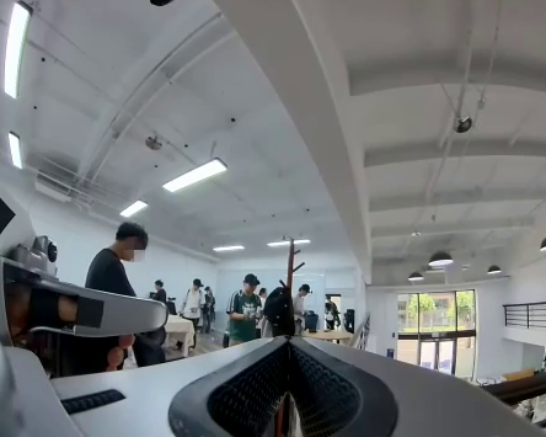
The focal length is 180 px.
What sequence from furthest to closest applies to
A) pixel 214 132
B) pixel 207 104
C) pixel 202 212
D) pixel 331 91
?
pixel 202 212
pixel 214 132
pixel 207 104
pixel 331 91

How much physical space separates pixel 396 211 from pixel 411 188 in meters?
0.625

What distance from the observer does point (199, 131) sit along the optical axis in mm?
2546

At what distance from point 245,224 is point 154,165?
2915 mm

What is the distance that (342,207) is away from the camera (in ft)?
4.943

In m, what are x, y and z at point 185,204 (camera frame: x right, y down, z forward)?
(-2.247, -0.379, 4.607)

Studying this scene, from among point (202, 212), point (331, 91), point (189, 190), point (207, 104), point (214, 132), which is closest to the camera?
point (331, 91)

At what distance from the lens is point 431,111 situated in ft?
5.863

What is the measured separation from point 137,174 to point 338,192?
154.46 inches

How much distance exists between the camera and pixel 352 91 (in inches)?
67.77

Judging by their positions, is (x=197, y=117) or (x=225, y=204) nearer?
(x=197, y=117)

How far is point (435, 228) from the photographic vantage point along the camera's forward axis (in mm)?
3819

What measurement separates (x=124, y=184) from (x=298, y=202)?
3974mm

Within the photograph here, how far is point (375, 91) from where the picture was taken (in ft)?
5.248

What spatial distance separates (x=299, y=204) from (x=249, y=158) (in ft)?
5.822

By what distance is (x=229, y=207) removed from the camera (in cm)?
464.9

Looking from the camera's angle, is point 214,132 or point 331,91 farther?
point 214,132

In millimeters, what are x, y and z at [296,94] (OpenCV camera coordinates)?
(90, -517, 708)

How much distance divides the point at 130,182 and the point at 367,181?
16.107 ft

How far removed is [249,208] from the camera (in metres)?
4.650

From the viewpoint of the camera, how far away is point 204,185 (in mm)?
3830

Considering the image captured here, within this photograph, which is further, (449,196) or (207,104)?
(449,196)

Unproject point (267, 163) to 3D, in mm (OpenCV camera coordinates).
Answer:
(-100, -948, 3167)
